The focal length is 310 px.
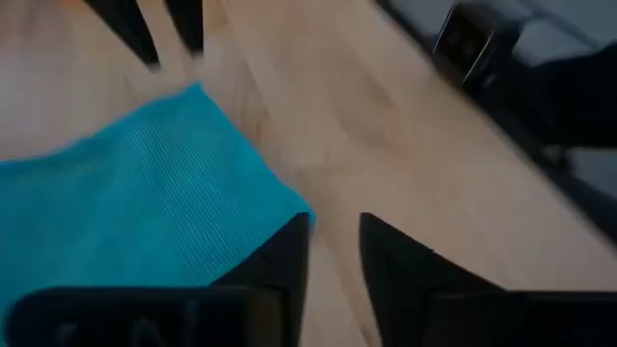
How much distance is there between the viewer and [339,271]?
0.17 meters

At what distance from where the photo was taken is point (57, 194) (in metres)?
0.20

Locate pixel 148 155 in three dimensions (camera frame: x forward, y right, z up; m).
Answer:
(0.211, -0.110, 0.014)

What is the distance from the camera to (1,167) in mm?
202

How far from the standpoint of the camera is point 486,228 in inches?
7.38

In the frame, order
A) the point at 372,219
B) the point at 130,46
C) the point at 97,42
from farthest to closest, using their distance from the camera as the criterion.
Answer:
the point at 97,42
the point at 130,46
the point at 372,219

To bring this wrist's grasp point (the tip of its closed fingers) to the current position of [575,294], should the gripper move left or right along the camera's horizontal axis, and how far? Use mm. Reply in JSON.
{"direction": "right", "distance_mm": 20}

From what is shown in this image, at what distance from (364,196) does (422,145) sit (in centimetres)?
6.3

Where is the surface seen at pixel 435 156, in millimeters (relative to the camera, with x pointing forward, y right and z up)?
(219, 87, 14)

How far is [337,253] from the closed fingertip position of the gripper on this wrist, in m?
0.07

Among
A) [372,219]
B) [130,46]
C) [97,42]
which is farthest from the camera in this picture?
[97,42]

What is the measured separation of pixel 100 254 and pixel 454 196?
0.22 metres

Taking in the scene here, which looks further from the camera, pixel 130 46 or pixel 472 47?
pixel 472 47

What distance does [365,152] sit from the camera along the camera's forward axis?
21.9 cm

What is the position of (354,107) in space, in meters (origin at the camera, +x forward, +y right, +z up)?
(0.246, 0.034, 0.054)

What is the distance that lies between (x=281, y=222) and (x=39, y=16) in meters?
0.35

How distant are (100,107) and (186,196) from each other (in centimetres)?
11.7

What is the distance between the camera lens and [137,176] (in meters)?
0.21

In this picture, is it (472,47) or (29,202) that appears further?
(472,47)

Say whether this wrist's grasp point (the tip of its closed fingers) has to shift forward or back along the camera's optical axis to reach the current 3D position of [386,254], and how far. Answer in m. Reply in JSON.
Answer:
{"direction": "back", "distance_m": 0.031}

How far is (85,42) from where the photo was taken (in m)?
0.29

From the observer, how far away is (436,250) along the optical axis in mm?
179

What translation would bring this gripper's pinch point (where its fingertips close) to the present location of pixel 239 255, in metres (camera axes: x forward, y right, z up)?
(0.068, -0.051, -0.026)

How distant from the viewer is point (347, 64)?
10.98 inches

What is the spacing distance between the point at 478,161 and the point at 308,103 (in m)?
0.13

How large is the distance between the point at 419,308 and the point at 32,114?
11.96 inches

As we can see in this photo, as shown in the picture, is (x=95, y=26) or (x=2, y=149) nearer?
(x=2, y=149)
